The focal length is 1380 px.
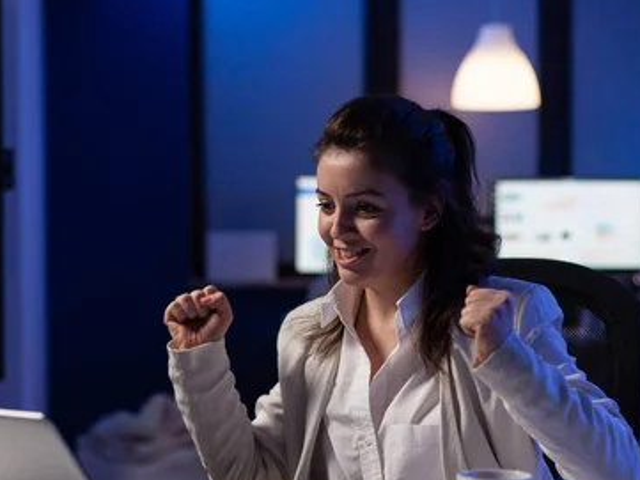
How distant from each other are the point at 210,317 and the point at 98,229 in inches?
141

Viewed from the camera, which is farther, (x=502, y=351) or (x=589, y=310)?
(x=589, y=310)

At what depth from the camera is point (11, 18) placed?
392 cm

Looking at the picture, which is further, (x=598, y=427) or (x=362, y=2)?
(x=362, y=2)

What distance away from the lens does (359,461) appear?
1986 mm

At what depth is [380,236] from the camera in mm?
1978

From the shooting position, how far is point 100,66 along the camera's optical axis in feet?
17.8

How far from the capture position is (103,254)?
17.9 feet

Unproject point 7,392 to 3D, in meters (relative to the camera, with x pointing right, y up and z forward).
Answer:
(-0.85, -0.42, 3.76)

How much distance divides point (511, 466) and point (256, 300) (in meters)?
3.63

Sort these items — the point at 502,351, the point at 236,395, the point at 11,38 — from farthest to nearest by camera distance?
the point at 11,38
the point at 236,395
the point at 502,351

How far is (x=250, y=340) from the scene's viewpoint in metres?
5.53

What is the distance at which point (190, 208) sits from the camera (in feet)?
18.2

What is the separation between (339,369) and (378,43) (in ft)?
12.5

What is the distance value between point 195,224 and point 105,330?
57 centimetres

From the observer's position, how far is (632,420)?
206 centimetres

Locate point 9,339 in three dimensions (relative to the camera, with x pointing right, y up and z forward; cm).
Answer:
(-89, -29, 397)

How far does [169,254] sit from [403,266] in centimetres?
353

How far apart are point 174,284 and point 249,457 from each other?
3.49 metres

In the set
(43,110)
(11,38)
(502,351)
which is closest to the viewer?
(502,351)

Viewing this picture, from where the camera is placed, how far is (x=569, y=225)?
5.43 m

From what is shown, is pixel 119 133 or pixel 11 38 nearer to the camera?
pixel 11 38

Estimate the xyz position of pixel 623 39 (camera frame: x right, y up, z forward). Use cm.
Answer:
(126, 83, 582)
